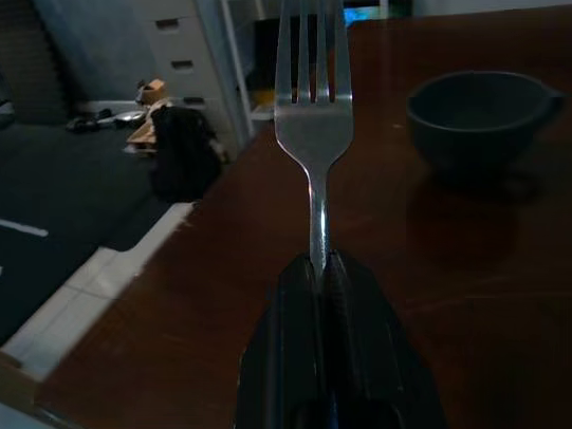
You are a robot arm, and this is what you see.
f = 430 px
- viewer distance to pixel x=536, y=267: 0.281 meters
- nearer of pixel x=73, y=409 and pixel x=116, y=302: Pixel x=73, y=409
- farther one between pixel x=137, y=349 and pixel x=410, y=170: Pixel x=410, y=170
